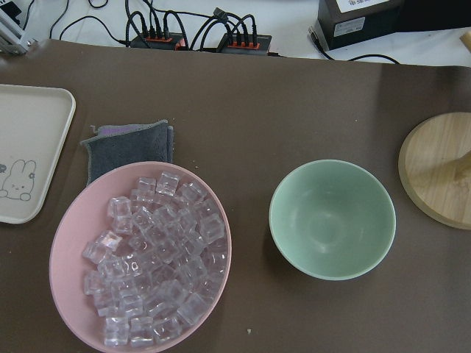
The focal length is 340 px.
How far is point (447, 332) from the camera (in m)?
0.370
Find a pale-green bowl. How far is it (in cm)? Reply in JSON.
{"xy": [333, 216], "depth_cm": 41.8}
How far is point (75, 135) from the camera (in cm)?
52.5
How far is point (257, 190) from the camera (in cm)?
45.2
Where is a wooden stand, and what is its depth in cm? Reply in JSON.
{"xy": [436, 151], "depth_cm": 42.2}
